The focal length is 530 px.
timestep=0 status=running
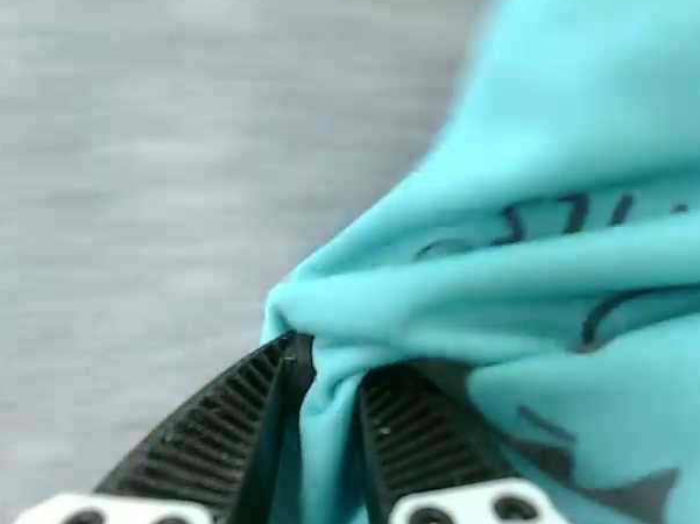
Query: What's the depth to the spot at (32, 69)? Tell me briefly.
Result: It's 4.1 inches away.
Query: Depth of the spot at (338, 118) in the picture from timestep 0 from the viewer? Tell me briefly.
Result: About 4.2 inches.
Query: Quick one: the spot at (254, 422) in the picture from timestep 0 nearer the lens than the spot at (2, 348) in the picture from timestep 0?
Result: Yes.
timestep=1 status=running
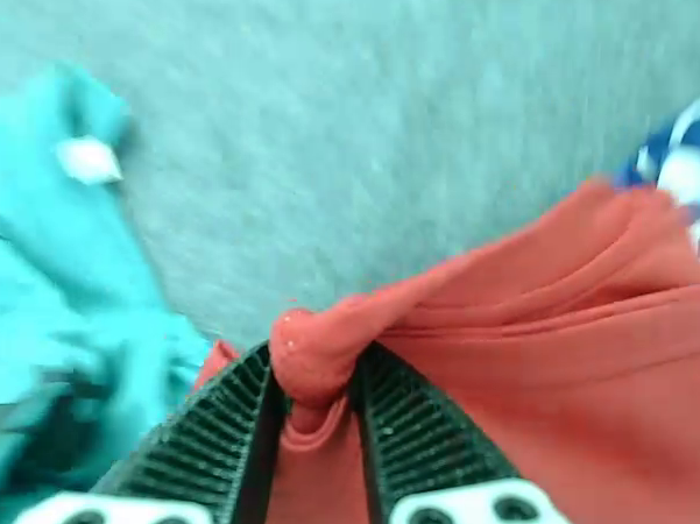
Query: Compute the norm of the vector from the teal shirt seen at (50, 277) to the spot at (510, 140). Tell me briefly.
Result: Best guess: 8.1 inches.
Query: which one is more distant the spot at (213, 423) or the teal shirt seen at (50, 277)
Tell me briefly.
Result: The teal shirt seen at (50, 277), I'd say.
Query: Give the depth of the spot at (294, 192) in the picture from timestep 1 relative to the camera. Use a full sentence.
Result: The spot at (294, 192) in the picture from timestep 1 sits about 9.0 inches away.
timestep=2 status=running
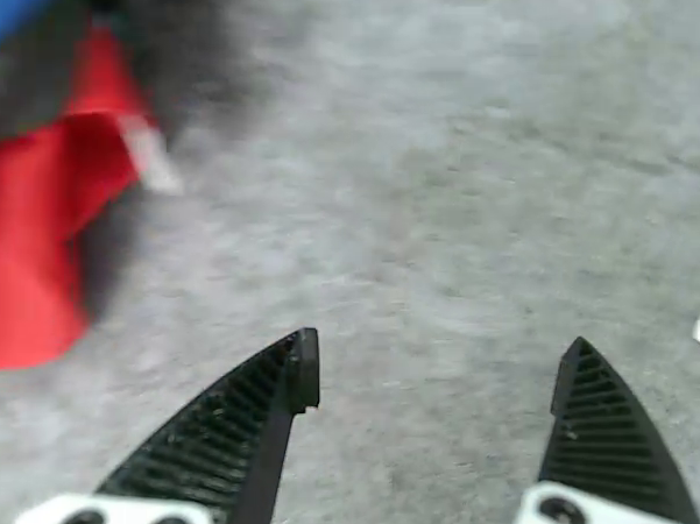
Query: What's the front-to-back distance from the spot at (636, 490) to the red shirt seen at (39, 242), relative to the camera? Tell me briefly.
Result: Roughly 1.7 inches farther from the camera.
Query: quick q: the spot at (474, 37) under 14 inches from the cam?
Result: Yes.
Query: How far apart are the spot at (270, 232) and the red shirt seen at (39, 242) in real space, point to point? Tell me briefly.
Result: They're about 2.3 inches apart.
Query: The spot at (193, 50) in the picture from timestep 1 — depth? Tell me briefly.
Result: 9.0 inches or so.
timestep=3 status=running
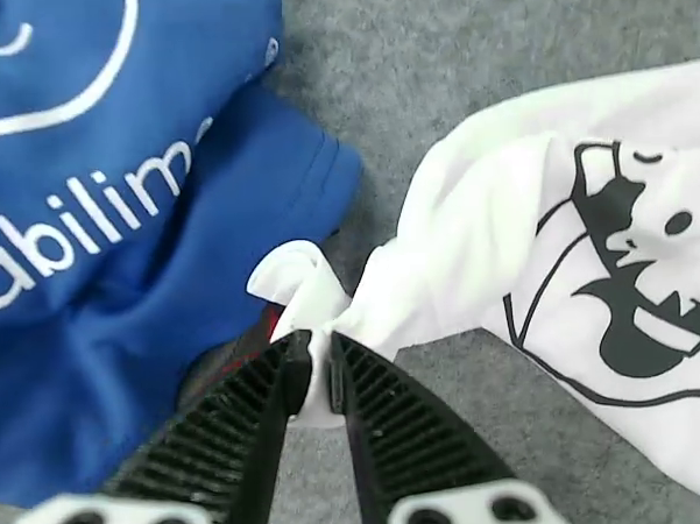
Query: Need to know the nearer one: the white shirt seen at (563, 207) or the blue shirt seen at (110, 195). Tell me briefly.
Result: the blue shirt
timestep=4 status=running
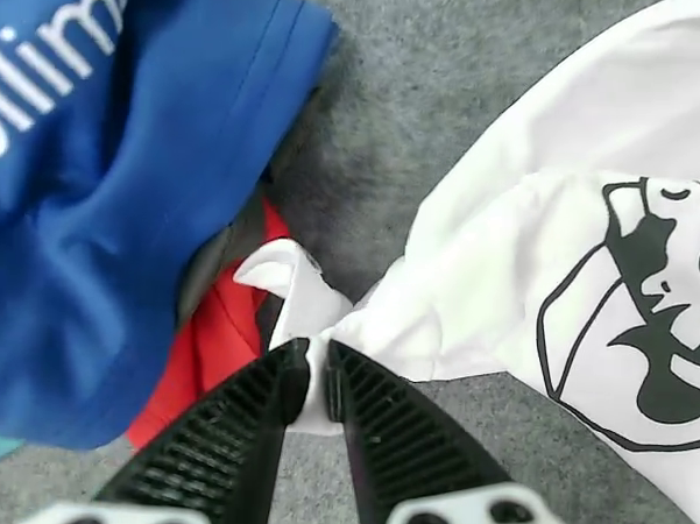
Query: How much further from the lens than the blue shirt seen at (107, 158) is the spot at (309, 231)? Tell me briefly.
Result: 3.2 inches farther.
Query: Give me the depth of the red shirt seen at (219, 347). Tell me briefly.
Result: 7.8 inches, roughly.
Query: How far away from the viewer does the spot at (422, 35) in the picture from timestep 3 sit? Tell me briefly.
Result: Its depth is about 8.4 inches.
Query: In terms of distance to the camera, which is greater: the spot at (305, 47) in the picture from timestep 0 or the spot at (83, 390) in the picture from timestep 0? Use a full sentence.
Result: The spot at (83, 390) in the picture from timestep 0 is more distant.
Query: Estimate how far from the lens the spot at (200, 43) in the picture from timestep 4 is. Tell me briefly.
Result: About 5.5 inches from the camera.
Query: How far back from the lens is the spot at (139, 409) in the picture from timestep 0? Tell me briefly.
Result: The depth is 5.1 inches.
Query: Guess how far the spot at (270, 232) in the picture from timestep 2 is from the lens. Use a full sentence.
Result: The camera is 6.1 inches from the spot at (270, 232) in the picture from timestep 2.
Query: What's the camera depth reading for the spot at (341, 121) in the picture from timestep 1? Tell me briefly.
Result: Approximately 9.1 inches.
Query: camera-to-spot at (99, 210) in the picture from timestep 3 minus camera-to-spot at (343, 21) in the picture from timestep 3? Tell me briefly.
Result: Looks like -3.0 inches.
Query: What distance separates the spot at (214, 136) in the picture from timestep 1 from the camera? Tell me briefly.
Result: Somewhere near 9.0 inches.
